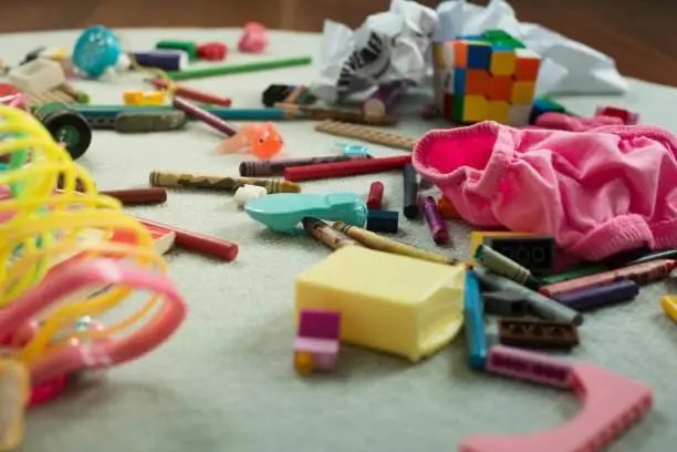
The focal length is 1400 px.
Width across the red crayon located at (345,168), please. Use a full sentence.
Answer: The breadth of the red crayon located at (345,168) is about 0.8 centimeters.
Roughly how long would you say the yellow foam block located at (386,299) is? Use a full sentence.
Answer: The object referred to as the yellow foam block located at (386,299) is roughly 7.7 centimeters long.
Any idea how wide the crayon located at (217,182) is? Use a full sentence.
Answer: A gripper closing on the crayon located at (217,182) needs an opening of about 0.8 centimeters.
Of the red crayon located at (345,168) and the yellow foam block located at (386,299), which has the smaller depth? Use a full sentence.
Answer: Depth-wise, of the red crayon located at (345,168) and the yellow foam block located at (386,299), the nearer is the yellow foam block.
